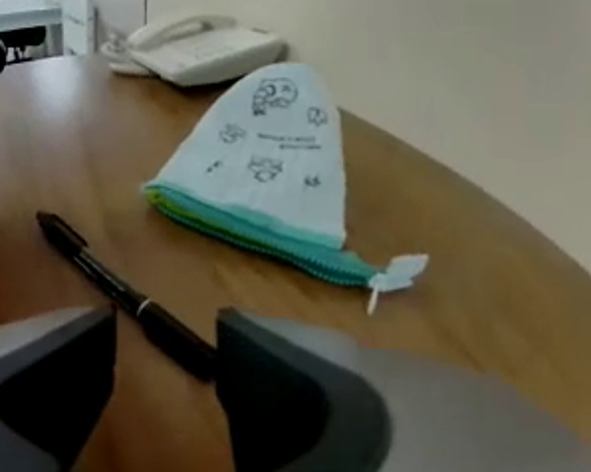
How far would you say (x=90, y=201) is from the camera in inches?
7.00

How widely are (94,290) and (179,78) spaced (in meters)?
0.288

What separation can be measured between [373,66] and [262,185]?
0.278m

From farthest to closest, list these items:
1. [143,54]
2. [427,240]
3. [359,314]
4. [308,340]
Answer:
[143,54]
[427,240]
[359,314]
[308,340]

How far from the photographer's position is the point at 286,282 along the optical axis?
0.192m

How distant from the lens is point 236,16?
1.474 feet

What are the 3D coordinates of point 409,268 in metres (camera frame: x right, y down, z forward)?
(0.072, 0.022, 0.205)

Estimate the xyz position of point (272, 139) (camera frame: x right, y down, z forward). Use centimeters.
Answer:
(-1.5, -7.5, 23.4)

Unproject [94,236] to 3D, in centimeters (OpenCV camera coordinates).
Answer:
(-12.4, 0.6, 16.1)

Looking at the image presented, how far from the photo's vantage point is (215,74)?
0.352 m

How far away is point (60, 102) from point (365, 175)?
362 mm

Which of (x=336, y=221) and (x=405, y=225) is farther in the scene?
(x=405, y=225)

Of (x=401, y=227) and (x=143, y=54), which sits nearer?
(x=401, y=227)

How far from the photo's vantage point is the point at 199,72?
1.080 ft

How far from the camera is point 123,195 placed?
0.634 ft

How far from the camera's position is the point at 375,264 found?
22.6cm

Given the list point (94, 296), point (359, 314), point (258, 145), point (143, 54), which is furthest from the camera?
point (143, 54)

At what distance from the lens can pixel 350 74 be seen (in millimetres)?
392

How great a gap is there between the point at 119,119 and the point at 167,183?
5.72 inches

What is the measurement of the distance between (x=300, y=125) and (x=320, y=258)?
11.5 centimetres

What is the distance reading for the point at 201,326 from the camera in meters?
0.153

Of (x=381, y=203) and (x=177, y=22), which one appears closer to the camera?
(x=381, y=203)
